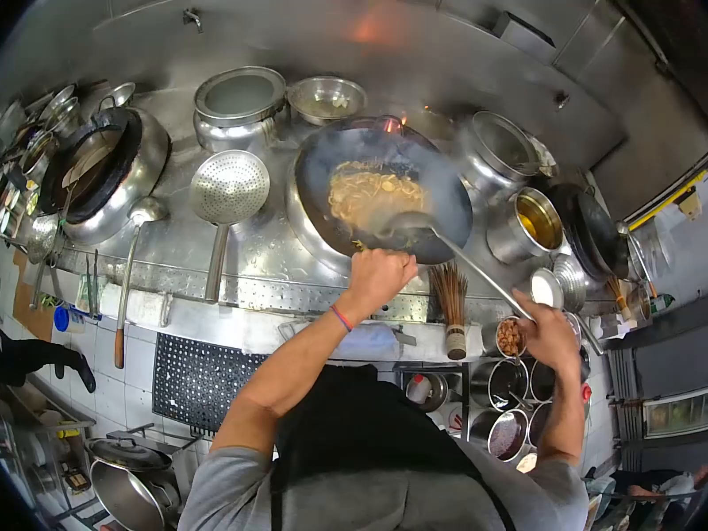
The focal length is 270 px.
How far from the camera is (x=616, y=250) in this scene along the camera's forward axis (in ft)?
2.730

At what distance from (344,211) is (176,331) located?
51.8cm

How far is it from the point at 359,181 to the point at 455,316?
425mm

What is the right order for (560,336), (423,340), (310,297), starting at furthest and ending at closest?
(310,297), (423,340), (560,336)

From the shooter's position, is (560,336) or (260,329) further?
(260,329)

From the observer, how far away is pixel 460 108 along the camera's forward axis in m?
1.031

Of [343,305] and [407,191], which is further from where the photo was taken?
[407,191]

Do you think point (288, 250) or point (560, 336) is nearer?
point (560, 336)

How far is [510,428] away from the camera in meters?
0.565

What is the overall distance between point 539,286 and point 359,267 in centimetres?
64.0

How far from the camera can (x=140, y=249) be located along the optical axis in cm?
63.9

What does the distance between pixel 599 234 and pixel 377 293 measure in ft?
3.848

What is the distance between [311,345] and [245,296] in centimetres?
36.4

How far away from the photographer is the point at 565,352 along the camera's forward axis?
287 millimetres

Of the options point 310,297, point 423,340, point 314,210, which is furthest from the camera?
point 310,297

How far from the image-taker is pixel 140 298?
53.4 cm

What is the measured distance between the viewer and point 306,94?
885mm

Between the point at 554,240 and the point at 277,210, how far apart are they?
896 mm

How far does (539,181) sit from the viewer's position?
3.297 ft

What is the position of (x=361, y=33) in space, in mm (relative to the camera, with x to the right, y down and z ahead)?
(21, -1020, 879)

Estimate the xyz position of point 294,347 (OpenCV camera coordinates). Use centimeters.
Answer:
(-8.8, 11.9, 38.1)

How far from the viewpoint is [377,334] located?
1.994ft

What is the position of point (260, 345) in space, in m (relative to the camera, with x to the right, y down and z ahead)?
(-0.215, 0.186, 0.584)
